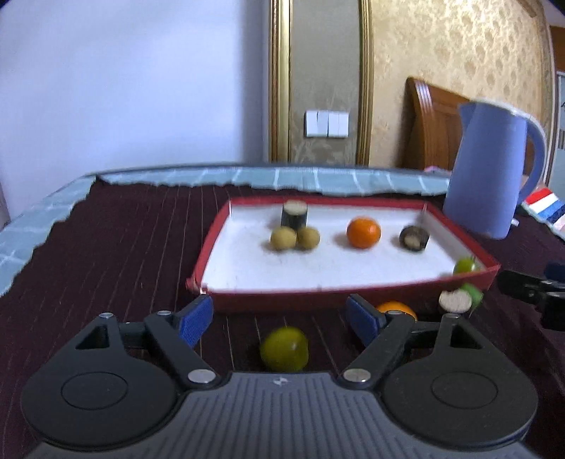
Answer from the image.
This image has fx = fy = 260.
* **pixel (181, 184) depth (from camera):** 54 cm
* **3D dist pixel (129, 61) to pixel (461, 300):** 110 cm
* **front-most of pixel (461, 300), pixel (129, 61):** pixel (461, 300)
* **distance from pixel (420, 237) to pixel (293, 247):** 16 cm
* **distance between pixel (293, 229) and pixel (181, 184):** 32 cm
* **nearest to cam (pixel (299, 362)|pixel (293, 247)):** pixel (299, 362)
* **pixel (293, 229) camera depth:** 34 cm
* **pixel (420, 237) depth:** 30 cm
